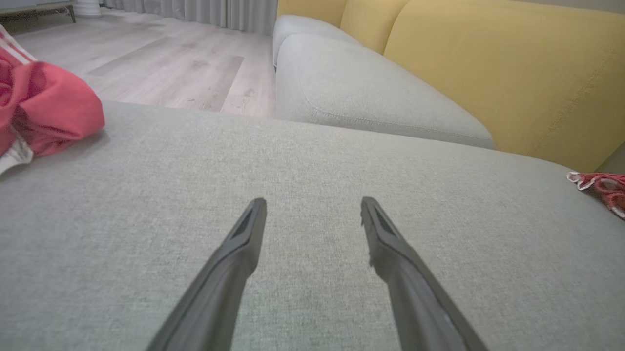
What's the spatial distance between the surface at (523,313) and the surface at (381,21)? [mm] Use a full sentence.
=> From the surface at (523,313) to the surface at (381,21) it is 1751 mm.
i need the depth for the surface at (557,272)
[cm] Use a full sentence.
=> From the viewpoint of this photo, the surface at (557,272) is 19.7 cm away.
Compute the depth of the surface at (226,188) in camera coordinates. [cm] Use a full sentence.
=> From the viewpoint of this photo, the surface at (226,188) is 19.7 cm away.
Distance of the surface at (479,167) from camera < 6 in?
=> Nope
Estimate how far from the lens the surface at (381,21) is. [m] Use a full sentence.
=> The depth of the surface at (381,21) is 1.467 m.
